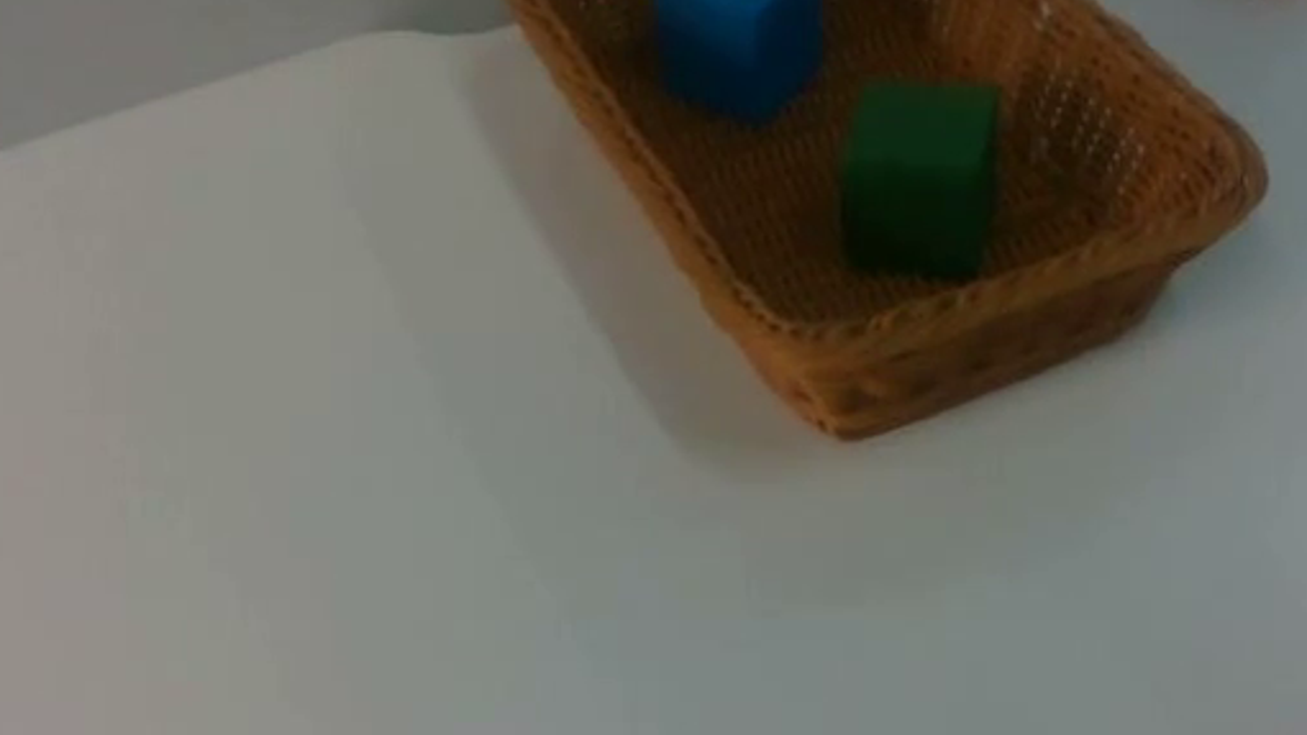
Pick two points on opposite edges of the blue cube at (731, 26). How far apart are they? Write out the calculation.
Actual size ~ 6.8 cm
Opposite edges: (658, 30), (822, 23)
Size in the image = sqrt((822 - 658)**2 + (30 - 23)**2) = 164 px
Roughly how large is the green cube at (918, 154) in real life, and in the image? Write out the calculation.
Actual size ~ 6.6 cm
Opposite edges: (915, 271), (921, 85)
Size in the image = sqrt((921 - 915)**2 + (271 - 85)**2) = 186 px
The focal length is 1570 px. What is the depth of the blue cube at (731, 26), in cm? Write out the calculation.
Distance = focal length * actual size / size in the image = 1570 * 6.8 / 164 = 65.1 cm
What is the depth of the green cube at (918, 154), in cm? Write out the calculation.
Distance = focal length * actual size / size in the image = 1570 * 6.6 / 186 = 55.7 cm
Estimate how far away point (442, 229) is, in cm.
63.0
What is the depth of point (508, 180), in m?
0.650
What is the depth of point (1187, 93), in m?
0.557
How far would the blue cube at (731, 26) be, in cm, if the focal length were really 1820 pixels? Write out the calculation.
Distance = focal length * actual size / size in the image = 1820 * 6.8 / 164 = 75.5 cm
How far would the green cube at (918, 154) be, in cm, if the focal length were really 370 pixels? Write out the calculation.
Distance = focal length * actual size / size in the image = 370 * 6.6 / 186 = 13.1 cm
